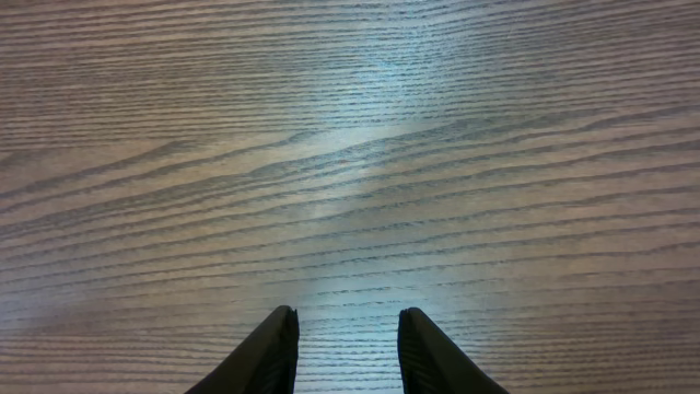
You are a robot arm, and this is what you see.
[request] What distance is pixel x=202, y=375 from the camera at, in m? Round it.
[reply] 0.22 metres
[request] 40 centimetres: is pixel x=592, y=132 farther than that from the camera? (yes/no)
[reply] No
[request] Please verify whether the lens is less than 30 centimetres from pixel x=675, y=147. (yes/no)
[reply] Yes
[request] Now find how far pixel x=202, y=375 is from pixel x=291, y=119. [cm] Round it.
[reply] 17 centimetres
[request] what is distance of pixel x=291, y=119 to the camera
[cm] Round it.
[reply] 19 centimetres
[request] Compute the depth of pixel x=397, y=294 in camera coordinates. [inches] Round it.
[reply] 8 inches
